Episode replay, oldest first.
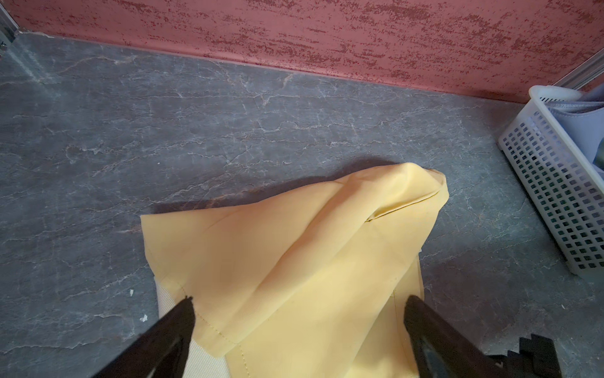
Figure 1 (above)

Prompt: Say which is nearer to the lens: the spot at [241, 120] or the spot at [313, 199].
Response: The spot at [313, 199].

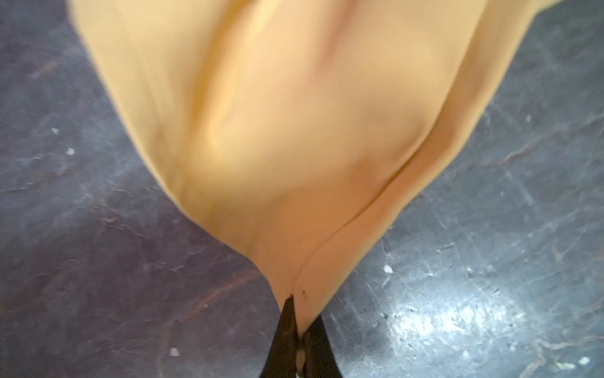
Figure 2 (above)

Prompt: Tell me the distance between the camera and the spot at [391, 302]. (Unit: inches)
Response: 4.9 inches.

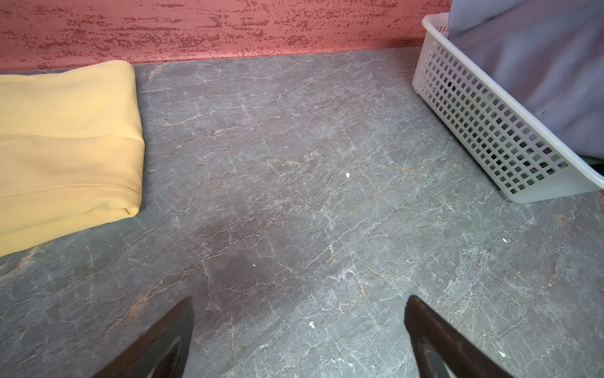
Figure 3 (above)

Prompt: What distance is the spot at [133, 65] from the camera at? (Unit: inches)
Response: 13.5 inches.

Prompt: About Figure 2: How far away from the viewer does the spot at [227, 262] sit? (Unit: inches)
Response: 5.8 inches.

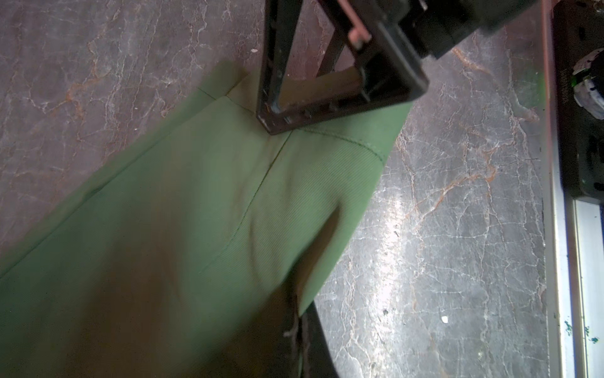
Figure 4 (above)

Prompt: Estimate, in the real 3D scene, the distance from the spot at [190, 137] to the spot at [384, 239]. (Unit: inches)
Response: 6.6 inches.

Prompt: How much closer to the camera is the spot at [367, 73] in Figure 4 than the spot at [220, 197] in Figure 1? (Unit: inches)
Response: 8.6 inches.

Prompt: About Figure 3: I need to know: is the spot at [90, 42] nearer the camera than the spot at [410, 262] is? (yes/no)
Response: No.

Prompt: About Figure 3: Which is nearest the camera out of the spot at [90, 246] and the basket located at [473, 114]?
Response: The spot at [90, 246].

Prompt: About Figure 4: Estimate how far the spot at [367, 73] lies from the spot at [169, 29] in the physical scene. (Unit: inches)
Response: 8.7 inches.

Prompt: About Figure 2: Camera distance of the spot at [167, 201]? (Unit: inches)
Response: 6.4 inches.

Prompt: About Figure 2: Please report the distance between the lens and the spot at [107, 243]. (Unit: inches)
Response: 6.7 inches.

